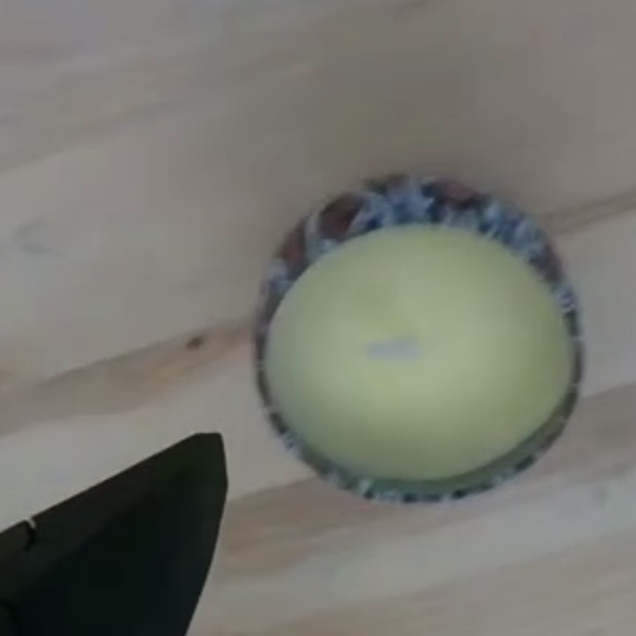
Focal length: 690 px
How wide is the yellow candle seen at (419, 345) from the gripper's point of view? I need it in centimetres. Leave out the unit.
=> 5.5
